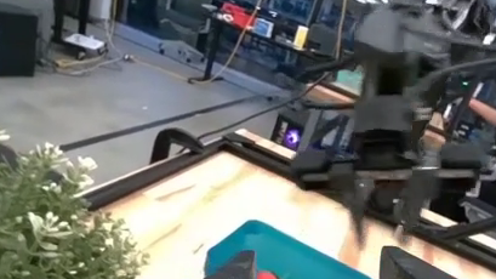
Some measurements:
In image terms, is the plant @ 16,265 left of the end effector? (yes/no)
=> yes
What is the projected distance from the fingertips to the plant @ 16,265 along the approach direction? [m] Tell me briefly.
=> The along-axis distance from the fingertips to the plant @ 16,265 works out to 0.062 meters.
